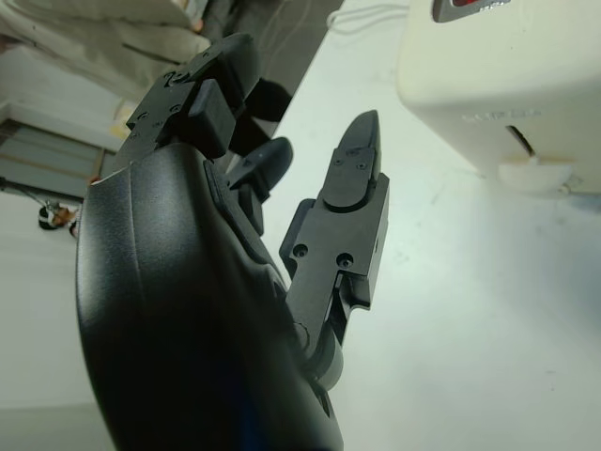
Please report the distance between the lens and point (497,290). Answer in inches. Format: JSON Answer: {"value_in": 8.9}
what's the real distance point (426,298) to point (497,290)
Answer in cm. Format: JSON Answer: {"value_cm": 5.7}
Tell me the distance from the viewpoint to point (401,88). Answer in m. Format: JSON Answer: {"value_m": 0.164}
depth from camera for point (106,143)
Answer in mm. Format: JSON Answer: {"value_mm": 3450}
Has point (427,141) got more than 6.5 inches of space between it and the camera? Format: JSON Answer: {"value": true}
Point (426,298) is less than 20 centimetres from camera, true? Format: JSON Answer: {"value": false}
